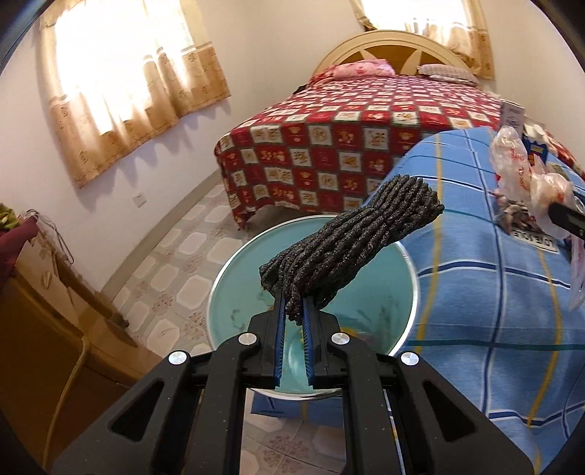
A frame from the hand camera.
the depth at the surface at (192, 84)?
Roughly 136.2 cm.

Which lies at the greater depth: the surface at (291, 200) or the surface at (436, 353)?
The surface at (291, 200) is farther.

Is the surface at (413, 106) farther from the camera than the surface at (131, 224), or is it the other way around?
The more distant is the surface at (131, 224).

